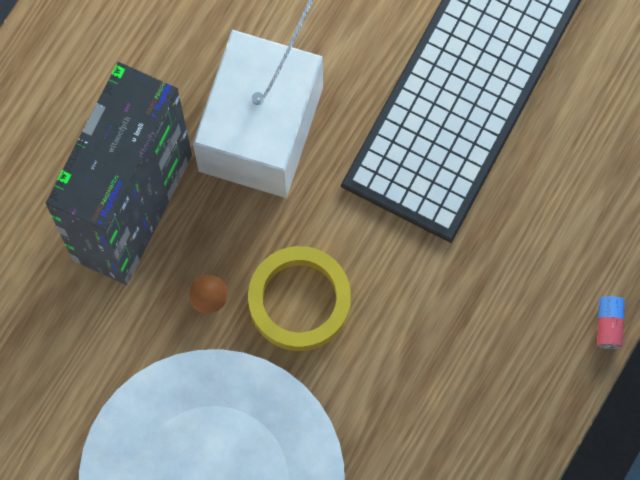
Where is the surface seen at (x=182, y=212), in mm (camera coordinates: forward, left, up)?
(2378, 143, 29)

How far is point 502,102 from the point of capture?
2.387 metres

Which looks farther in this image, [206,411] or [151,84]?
[206,411]

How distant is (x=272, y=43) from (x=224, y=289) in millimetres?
254

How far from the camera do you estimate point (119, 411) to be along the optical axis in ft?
7.591

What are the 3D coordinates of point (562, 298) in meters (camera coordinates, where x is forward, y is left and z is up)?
(2.353, -0.250, -0.060)

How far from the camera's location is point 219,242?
237.0 centimetres

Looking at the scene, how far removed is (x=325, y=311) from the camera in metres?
2.351

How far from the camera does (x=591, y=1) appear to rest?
243.2 centimetres

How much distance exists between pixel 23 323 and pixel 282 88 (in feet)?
1.186

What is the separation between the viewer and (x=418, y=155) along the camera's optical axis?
2.377 m

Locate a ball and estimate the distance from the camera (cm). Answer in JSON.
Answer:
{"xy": [208, 294], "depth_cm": 231.6}

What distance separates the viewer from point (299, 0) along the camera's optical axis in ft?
7.986

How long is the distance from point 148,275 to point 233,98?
0.691 ft

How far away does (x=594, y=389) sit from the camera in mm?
2330

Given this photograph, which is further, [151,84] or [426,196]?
[426,196]

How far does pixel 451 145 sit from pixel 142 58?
0.340m
